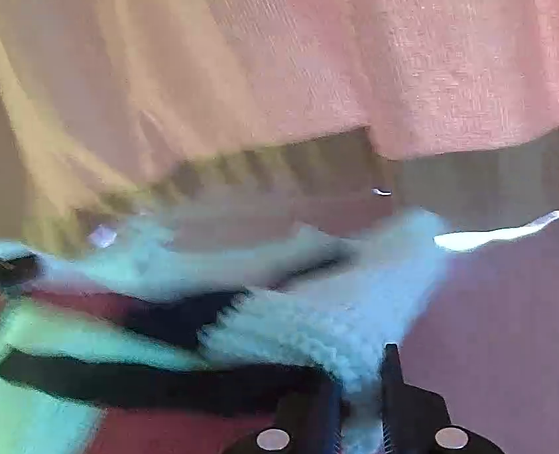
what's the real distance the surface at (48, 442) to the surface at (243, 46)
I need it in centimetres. roughly 36.4 centimetres
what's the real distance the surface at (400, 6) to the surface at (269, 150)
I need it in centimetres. roughly 20.3 centimetres
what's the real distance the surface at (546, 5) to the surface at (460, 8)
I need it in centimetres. roughly 5.7 centimetres
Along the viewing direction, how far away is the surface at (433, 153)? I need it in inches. roughly 10.3 inches
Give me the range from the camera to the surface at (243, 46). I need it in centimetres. roughly 32.5 centimetres
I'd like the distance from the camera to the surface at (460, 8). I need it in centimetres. roughly 20.5 centimetres
